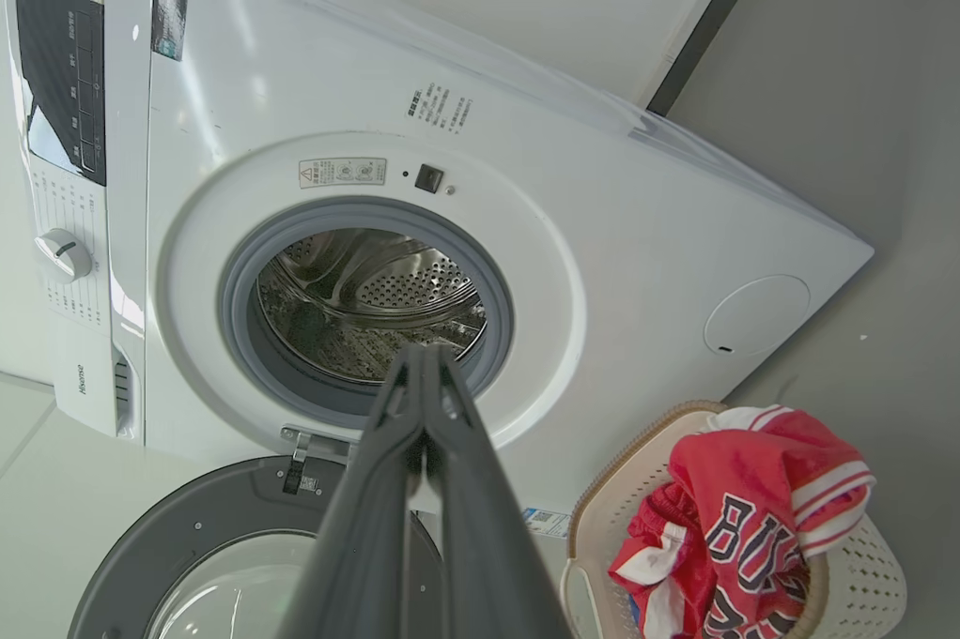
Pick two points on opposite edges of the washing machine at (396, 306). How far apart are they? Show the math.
Physical size ≈ 91.4 cm
Endpoints: (49, 339), (863, 263)
Size in the image = √((863 - 49)² + (339 - 263)²) = 818 px
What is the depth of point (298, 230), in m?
0.457
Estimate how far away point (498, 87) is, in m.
0.362
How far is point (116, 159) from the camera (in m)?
0.405
